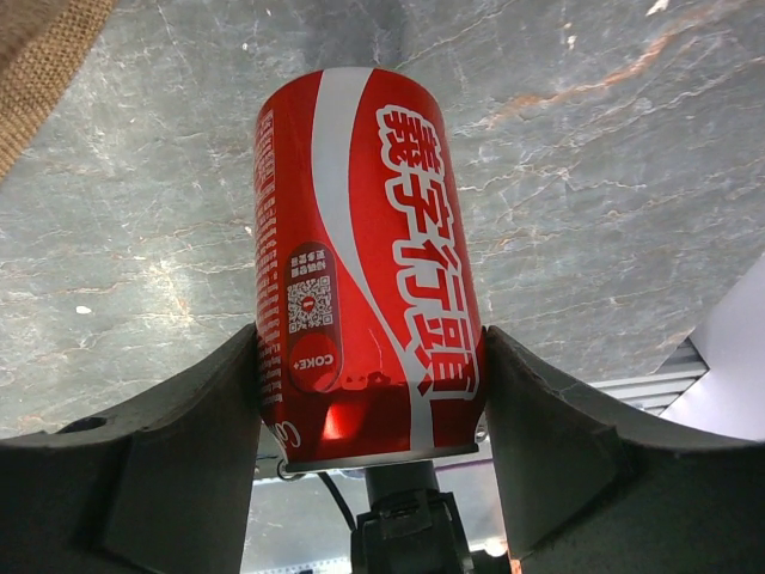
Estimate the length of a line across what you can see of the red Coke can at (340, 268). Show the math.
Actual span: about 6.1 cm
Opposite edges: (257, 273), (468, 261)
Span in pixels = sqrt((468 - 257)^2 + (273 - 261)^2) = 211 px
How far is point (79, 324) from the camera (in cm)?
27.2
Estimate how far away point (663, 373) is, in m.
0.465
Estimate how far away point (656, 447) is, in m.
0.056
